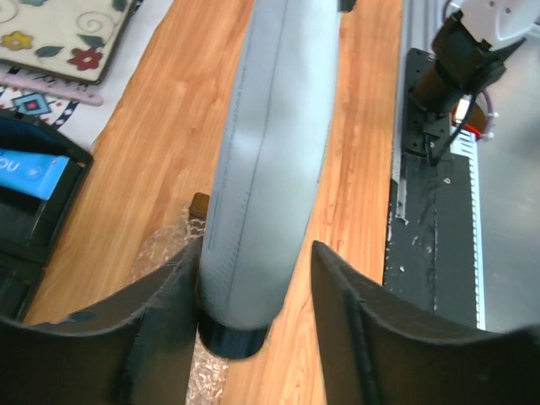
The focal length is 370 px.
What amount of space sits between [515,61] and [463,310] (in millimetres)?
479

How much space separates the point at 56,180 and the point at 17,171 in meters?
0.04

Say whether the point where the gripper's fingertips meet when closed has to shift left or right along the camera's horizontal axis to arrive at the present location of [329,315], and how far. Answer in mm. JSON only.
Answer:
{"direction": "right", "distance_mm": 23}

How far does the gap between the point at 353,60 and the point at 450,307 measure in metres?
0.37

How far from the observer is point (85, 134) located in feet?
1.32

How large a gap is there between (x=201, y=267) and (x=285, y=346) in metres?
0.29

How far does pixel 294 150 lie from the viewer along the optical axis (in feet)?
0.28

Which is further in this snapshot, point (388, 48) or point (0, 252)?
point (388, 48)

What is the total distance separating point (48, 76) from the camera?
0.42 m

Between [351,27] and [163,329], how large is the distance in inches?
24.21

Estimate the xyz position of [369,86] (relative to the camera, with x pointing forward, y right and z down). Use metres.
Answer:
(0.546, 0.148, -0.172)

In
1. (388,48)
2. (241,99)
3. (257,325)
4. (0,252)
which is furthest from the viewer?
(388,48)

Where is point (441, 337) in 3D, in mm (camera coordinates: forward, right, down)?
(61, 29, 23)

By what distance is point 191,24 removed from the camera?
20.17 inches

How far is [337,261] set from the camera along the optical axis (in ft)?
0.39

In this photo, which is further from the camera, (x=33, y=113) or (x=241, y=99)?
(x=33, y=113)

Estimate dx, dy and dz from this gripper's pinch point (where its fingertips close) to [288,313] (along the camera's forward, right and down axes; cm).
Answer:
(23.6, 2.4, 9.9)

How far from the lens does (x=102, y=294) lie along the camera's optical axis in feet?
1.15

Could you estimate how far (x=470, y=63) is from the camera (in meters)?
0.43

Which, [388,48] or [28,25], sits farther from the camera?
[388,48]

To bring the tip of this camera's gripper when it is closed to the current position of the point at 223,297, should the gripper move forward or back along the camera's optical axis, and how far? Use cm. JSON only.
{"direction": "back", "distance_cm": 4.0}

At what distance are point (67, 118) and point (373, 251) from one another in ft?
1.27

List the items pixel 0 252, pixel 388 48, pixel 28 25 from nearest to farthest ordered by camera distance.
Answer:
pixel 0 252 → pixel 28 25 → pixel 388 48

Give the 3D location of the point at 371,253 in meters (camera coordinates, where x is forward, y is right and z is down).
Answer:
(0.435, 0.120, 0.061)

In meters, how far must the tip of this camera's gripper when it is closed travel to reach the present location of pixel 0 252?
0.26

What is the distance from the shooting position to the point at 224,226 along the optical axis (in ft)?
0.32

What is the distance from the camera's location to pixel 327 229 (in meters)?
0.43
